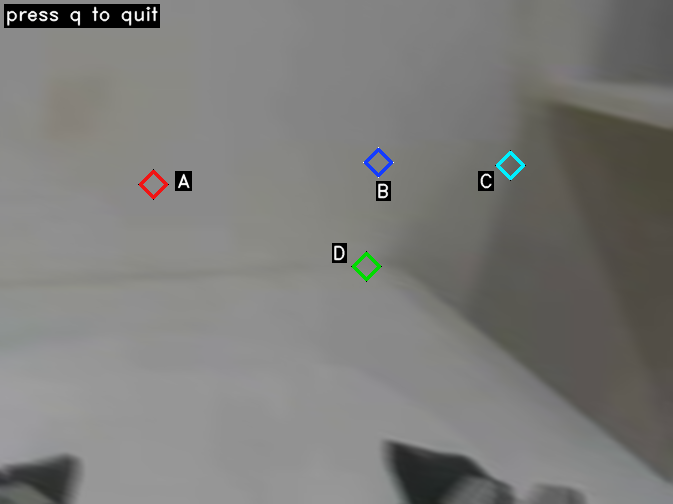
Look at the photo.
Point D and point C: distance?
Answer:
Straight line: 6.1 inches.
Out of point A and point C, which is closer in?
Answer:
Point A is nearer.
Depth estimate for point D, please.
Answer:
Somewhere near 27.5 inches.
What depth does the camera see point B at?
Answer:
About 26.7 inches.
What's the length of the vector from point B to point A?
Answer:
7.6 inches or so.
